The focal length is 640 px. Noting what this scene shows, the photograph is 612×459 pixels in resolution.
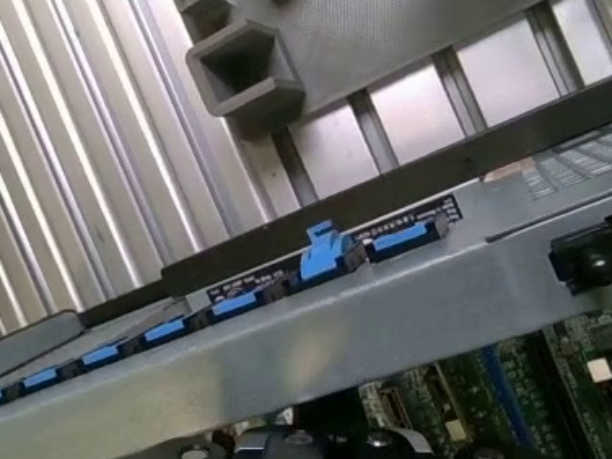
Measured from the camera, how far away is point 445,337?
0.111 m

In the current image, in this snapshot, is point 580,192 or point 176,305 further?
point 176,305

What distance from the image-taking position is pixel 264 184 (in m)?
0.302

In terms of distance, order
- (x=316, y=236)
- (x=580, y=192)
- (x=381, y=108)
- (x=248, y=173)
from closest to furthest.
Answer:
(x=580, y=192), (x=316, y=236), (x=381, y=108), (x=248, y=173)

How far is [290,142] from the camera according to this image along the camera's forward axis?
29.7 centimetres

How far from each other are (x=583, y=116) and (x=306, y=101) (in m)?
0.113

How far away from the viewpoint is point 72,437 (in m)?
0.137

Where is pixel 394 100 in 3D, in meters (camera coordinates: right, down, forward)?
(0.038, -0.056, 0.279)

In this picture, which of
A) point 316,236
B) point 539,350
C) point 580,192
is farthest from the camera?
point 539,350

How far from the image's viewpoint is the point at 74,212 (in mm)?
335

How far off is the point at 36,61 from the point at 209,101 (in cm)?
12.9

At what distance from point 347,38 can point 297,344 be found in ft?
0.623

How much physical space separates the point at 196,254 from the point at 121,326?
4.7cm

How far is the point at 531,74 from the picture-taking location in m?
0.262

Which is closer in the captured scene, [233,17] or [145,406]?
[145,406]

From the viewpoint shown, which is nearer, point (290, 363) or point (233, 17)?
point (290, 363)

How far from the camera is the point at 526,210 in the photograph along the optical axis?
12.1cm

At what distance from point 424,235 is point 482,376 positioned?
0.497 ft

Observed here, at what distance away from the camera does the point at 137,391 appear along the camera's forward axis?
13.1 cm

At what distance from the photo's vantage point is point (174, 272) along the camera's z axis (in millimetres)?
303

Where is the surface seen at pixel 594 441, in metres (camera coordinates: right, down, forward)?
(0.112, 0.083, 0.255)

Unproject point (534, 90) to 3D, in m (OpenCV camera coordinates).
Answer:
(0.093, -0.057, 0.263)

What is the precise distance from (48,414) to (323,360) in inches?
2.56
